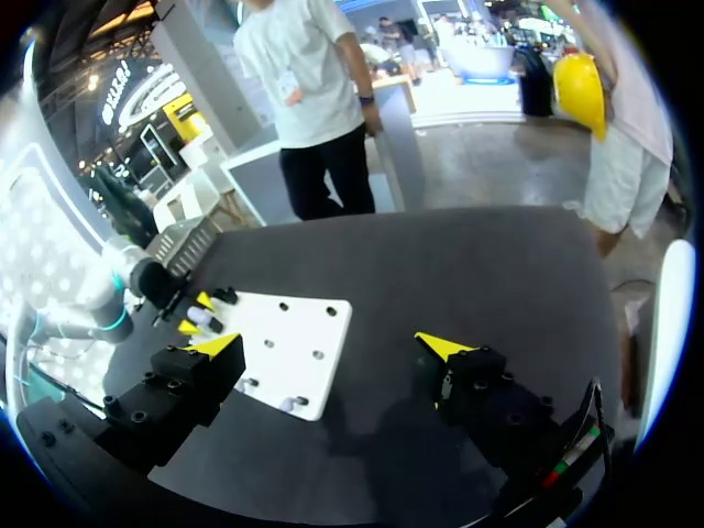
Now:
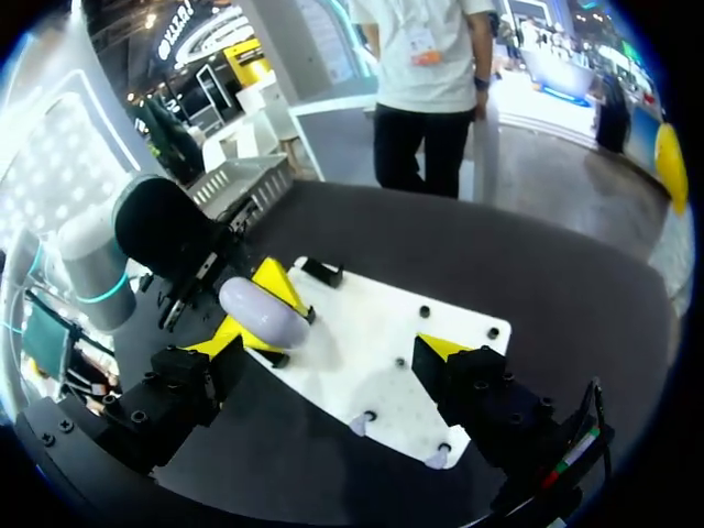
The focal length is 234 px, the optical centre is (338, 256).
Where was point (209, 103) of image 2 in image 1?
[156, 164]
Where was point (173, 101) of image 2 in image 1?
[121, 166]
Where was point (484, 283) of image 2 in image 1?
[331, 277]
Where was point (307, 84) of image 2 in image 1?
[240, 132]
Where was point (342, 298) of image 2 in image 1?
[239, 311]
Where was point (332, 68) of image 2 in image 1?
[261, 113]
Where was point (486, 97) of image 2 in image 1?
[377, 110]
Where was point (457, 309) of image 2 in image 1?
[307, 301]
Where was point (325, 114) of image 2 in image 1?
[253, 164]
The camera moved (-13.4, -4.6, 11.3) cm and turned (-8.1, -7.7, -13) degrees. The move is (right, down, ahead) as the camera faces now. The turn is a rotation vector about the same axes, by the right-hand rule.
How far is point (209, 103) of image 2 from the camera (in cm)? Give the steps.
Same point in image 1: (156, 164)
Lens distortion: too large to triangulate
Depth by eye ≈ 368.2 cm
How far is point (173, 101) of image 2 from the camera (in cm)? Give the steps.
Same point in image 1: (121, 166)
Lens distortion: too large to triangulate
Depth by eye ≈ 304.9 cm
